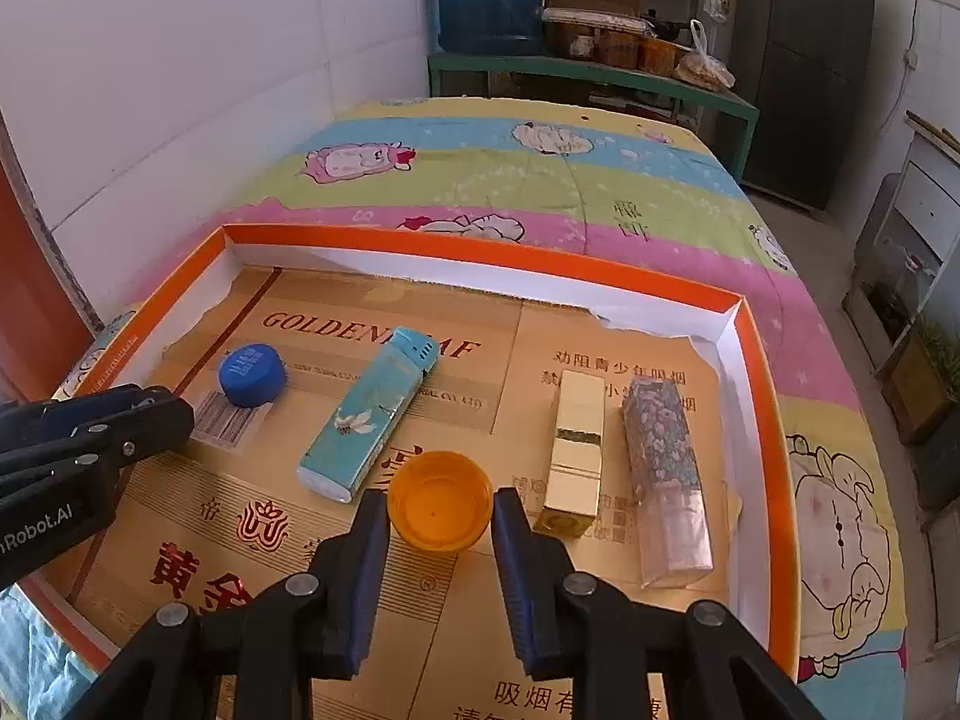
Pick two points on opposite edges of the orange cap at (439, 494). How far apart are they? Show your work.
Physical size: about 3.0 cm
Opposite edges: (439, 450), (439, 553)
Size in the image = 553 - 450 = 103 px
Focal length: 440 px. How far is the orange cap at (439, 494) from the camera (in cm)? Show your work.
Distance from the camera = focal length * physical size / size in the image = 440 * 3.0 / 103 = 12.8 cm
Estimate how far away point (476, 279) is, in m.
0.219
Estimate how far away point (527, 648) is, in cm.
7.0
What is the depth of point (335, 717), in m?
0.106
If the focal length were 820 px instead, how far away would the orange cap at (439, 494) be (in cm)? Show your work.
Distance from the camera = focal length * physical size / size in the image = 820 * 3.0 / 103 = 23.9 cm
